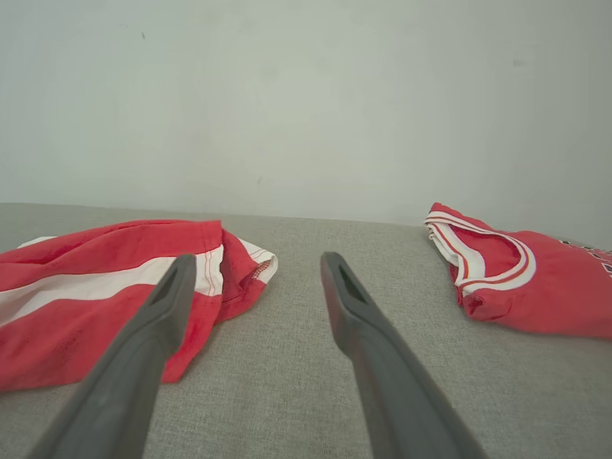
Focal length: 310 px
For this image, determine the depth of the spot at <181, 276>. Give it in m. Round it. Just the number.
0.09
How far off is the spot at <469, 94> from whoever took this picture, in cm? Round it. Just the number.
52
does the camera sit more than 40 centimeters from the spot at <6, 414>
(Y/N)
N
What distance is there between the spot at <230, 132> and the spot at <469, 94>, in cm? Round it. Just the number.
39
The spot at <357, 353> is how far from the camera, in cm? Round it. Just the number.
8
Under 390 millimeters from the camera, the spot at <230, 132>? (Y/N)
N
